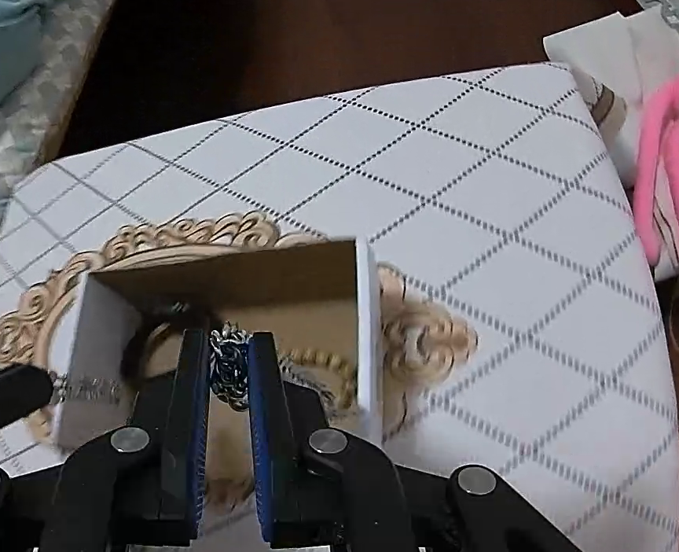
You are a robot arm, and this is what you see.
how far is the spot at x=284, y=192 from the spot at x=426, y=219 in real life
No need to be exact. Answer: 111 millimetres
Distance from camera to the spot at x=438, y=240: does it exceed 500 millimetres? Answer: no
From this vantage point, how far off is the spot at x=284, y=192? No need to be exact. Answer: 364 millimetres
Which has the larger depth value, the spot at x=565, y=452 or the spot at x=314, y=235? Answer: the spot at x=314, y=235
Along the optical axis, what's the offset from the spot at x=426, y=219 to the spot at x=82, y=175? No need to be exact. Answer: 94 millimetres
